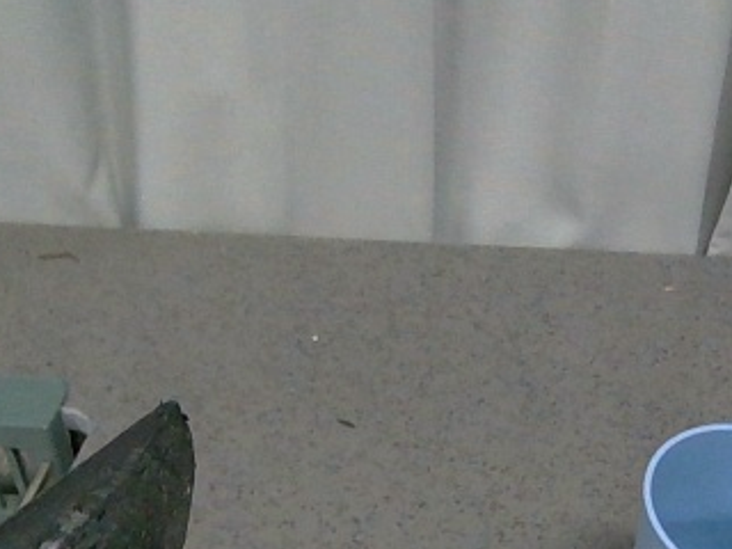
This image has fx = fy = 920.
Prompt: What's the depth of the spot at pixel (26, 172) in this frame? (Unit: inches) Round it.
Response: 26 inches

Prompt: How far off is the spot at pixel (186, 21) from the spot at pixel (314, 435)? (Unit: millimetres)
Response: 267 millimetres

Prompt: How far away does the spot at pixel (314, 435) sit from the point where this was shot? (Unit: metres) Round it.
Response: 0.49 metres

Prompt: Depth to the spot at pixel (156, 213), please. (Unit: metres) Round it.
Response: 0.66 metres

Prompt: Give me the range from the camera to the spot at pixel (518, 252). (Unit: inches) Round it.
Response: 25 inches

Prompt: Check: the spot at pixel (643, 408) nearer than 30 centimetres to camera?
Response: no

